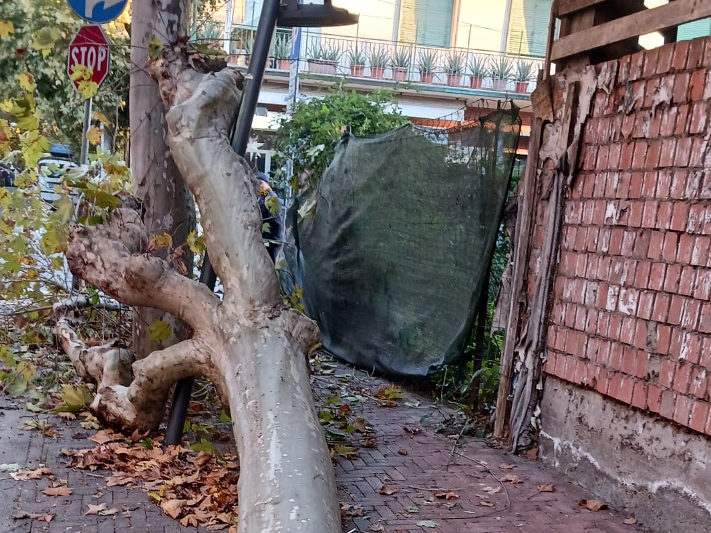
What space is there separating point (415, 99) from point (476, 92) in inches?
69.6

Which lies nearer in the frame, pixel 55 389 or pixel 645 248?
pixel 645 248

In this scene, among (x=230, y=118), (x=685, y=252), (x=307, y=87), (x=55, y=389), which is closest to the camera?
(x=685, y=252)

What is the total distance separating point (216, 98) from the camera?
13.8 ft

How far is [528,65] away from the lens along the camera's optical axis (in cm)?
2112

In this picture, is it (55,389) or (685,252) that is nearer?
(685,252)

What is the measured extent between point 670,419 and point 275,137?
315 inches

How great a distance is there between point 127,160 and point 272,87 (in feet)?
51.2

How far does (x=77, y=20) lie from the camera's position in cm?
867

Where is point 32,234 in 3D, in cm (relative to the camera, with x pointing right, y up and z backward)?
(-253, 25, -542)

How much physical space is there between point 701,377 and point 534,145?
1.90m

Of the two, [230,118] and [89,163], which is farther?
[89,163]

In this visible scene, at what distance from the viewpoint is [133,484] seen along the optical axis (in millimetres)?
3896

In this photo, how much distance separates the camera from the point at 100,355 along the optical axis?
4784 millimetres

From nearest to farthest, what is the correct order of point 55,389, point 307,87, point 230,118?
point 230,118 → point 55,389 → point 307,87

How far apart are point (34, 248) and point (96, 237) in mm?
1502

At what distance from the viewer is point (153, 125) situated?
476 cm

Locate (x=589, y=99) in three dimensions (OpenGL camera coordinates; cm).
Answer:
(139, 99, -438)

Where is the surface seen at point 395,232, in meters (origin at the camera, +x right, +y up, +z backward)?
(0.35, 0.30, -6.29)

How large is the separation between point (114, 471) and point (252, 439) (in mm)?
1317

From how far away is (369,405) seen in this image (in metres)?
5.79

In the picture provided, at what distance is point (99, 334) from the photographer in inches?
218

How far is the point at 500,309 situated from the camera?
4989 mm
